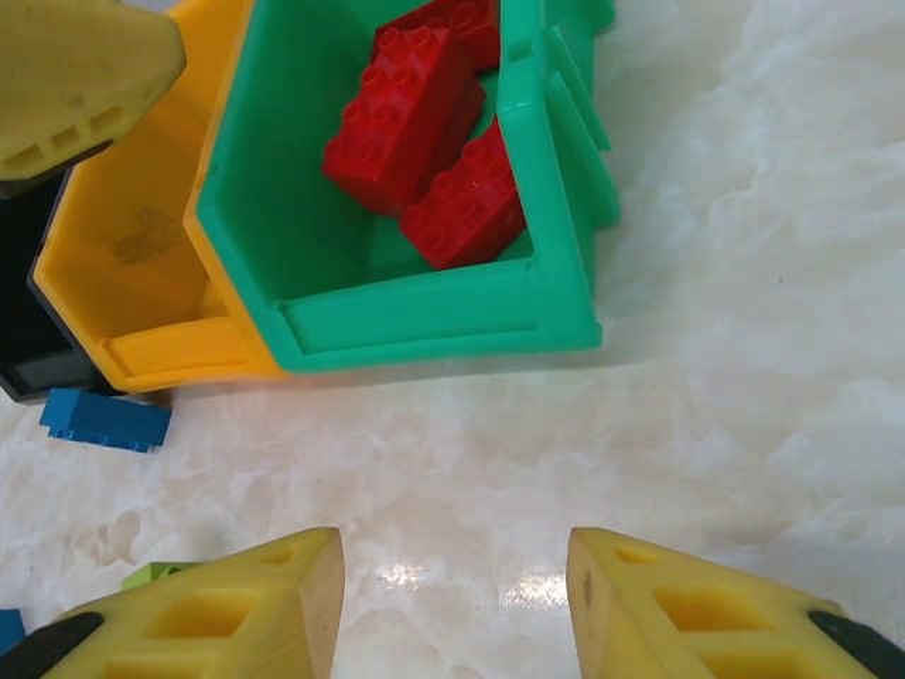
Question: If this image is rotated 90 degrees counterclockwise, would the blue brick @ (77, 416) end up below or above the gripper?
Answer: below

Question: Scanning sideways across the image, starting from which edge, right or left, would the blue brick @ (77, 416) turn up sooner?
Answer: left

